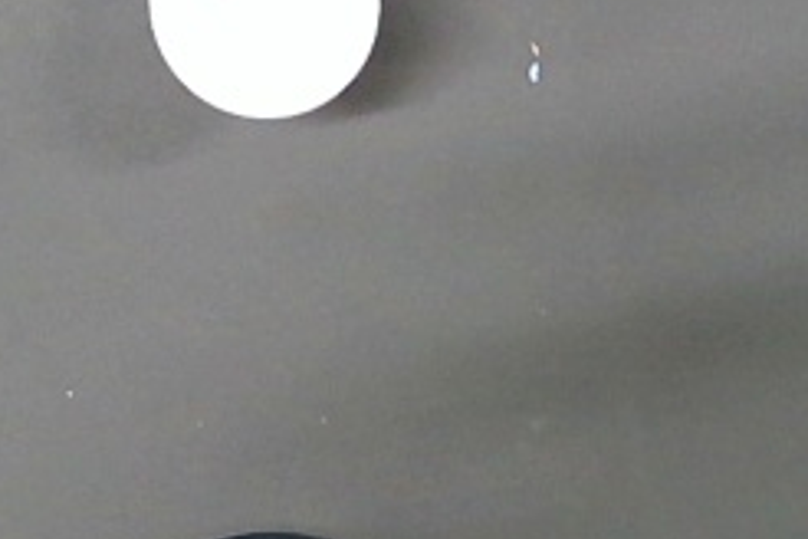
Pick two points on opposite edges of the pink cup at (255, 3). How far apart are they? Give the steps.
Real span ≈ 7.8 cm
Opposite edges: (149, 3), (379, 3)
Span in the image = 379 - 149 = 230 px
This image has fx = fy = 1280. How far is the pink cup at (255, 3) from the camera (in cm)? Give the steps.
Depth = focal length × real span / span in the image = 1280 × 7.8 / 230 = 43.4 cm
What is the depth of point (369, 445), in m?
0.561
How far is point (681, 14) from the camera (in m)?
0.507
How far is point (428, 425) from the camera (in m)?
0.559
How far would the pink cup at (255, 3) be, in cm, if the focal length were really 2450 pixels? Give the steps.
Depth = focal length × real span / span in the image = 2450 × 7.8 / 230 = 83.1 cm
